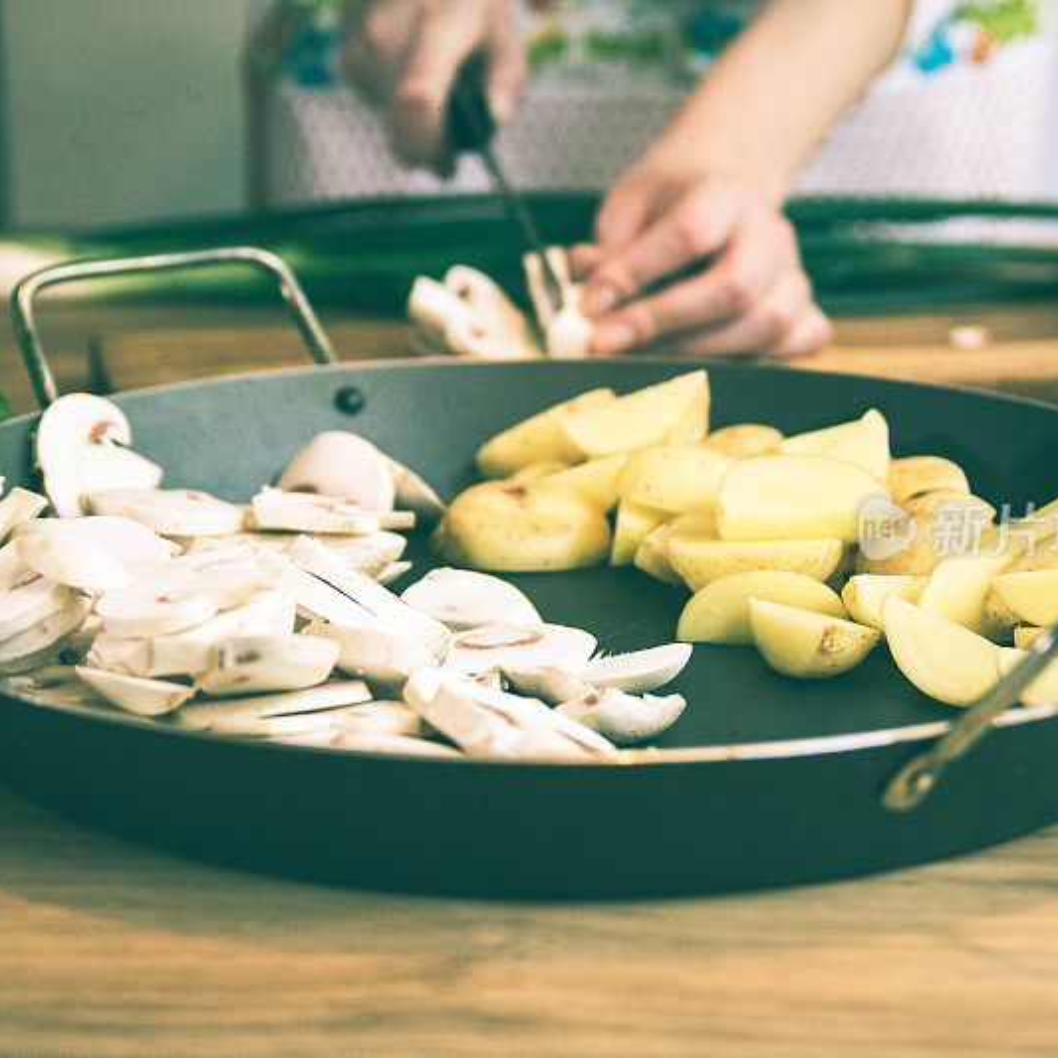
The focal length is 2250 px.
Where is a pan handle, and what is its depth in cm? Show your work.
Location: (153, 266)
Opposite edges: (14, 310), (296, 286)
Size in the image = √((296 − 14)² + (310 − 286)²) = 283 px
True size ≈ 10.7 cm
Depth = focal length × true size ÷ size in the image = 2250 × 10.7 ÷ 283 = 85.1 cm
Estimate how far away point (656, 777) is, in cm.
59.3
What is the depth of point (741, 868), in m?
0.627
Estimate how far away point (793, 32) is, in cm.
115.4
